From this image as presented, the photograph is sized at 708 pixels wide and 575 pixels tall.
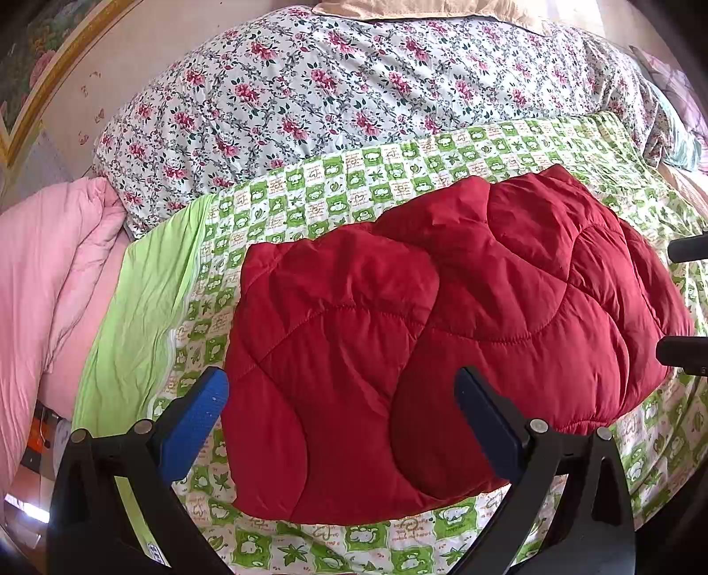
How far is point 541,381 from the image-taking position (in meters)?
0.13

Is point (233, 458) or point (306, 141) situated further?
point (306, 141)

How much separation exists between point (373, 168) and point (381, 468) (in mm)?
485

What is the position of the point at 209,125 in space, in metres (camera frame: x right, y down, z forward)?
(-0.263, -0.329, 0.427)

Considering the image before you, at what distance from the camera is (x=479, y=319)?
17.2cm

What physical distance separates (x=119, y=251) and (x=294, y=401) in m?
0.72

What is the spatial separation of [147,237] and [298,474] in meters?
0.67

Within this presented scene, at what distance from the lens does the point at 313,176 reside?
1.655ft

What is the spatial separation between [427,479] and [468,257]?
0.554 ft

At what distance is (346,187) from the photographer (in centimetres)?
48.2

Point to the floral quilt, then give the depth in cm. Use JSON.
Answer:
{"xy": [332, 97], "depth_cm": 42.4}

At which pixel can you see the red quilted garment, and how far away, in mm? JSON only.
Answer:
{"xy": [442, 319], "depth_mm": 185}

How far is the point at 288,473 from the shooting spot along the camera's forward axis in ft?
0.53

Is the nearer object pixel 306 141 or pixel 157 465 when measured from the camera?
pixel 157 465

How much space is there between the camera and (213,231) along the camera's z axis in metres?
0.52

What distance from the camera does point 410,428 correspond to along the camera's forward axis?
155 mm

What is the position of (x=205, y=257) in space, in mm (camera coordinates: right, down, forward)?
(-270, -65, 494)

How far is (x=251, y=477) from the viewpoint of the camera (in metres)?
0.17

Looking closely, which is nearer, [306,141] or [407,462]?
[407,462]
